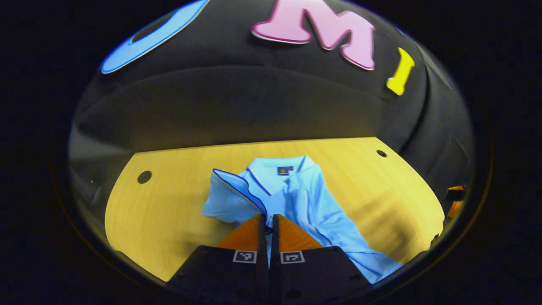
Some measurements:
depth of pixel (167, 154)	339 millimetres
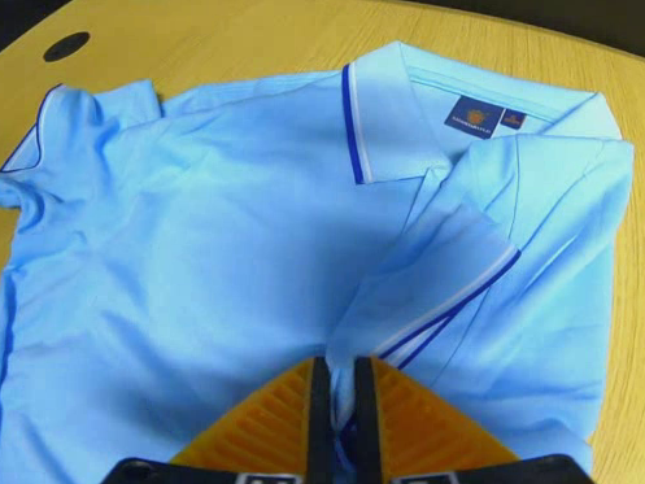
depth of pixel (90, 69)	274 millimetres
